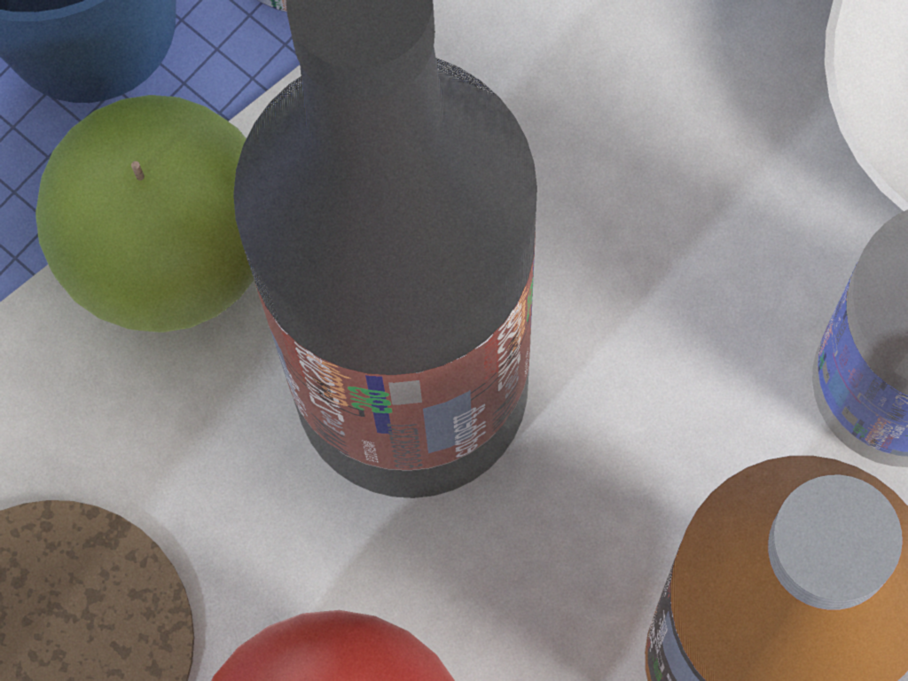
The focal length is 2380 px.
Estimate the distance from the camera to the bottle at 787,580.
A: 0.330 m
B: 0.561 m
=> B
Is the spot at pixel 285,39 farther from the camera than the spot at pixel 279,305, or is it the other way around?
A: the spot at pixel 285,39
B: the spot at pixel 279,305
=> A
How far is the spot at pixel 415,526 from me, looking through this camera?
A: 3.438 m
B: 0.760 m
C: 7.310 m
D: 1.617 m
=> B
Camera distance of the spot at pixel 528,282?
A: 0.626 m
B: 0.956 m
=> A
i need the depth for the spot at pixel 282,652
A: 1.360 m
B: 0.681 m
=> B
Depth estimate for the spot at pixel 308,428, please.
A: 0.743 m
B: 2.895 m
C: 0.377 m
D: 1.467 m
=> A
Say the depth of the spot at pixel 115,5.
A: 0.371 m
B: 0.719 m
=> B
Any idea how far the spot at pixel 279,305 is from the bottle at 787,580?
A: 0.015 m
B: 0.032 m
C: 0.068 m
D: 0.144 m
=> D
